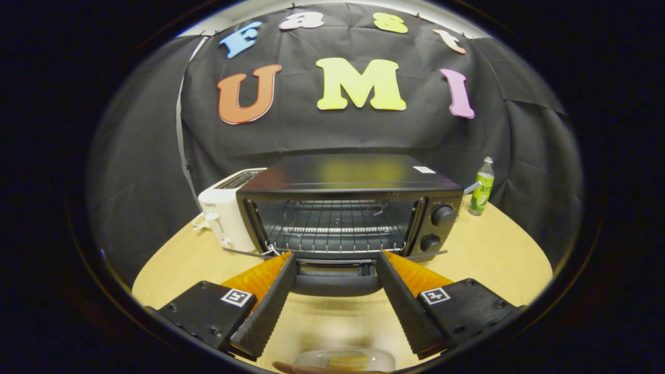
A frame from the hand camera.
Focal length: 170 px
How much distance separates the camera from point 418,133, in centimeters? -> 56.8 cm
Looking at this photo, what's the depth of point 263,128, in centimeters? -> 56.9 cm
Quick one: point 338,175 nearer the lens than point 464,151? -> Yes
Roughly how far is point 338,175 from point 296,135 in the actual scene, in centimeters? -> 42.6 cm
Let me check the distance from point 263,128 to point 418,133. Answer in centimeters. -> 60.2 cm
